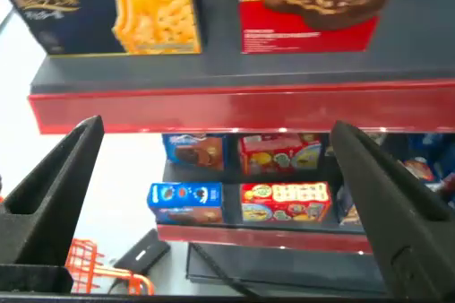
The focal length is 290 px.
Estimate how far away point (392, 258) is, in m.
0.083
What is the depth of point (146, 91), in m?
0.250
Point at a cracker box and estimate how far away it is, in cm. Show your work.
Location: (304, 15)
Endpoints: (240, 16), (377, 16)
Apparent span = 377 - 240 = 137 px
True span ≈ 9.4 cm
Distance from the camera = focal length * true span / apparent span = 290 * 9.4 / 137 = 19.9 cm
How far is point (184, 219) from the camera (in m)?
0.562
